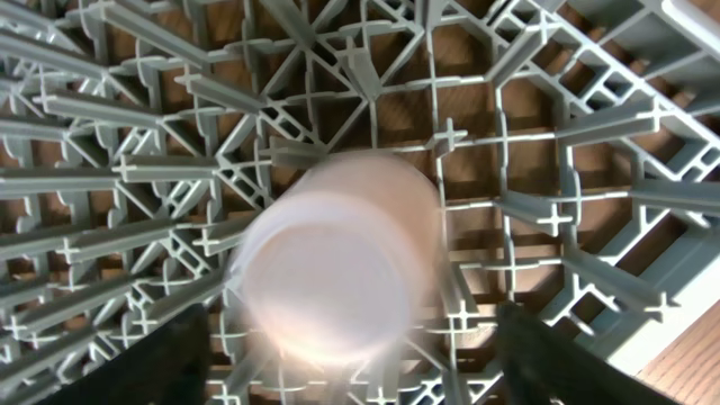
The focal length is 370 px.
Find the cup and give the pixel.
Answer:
[332, 270]

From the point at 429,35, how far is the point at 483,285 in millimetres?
160

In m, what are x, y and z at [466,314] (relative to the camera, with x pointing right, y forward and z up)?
(0.045, 0.150, -0.047)

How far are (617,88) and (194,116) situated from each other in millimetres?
262

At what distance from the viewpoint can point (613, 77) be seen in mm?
206

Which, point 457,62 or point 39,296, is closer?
point 457,62

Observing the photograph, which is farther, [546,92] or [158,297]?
[158,297]

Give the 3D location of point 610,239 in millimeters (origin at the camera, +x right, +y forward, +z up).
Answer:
(158, 225, -24)

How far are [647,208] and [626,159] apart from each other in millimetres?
32

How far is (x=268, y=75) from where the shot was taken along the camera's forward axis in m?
0.241

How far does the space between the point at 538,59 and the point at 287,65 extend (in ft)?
0.507

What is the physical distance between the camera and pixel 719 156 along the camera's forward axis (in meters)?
0.200

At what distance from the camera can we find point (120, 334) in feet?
0.845

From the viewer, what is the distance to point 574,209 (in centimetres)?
20.7

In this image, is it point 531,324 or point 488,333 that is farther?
point 488,333

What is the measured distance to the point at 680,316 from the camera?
196mm

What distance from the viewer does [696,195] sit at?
6.57 inches

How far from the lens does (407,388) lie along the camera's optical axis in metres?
0.233
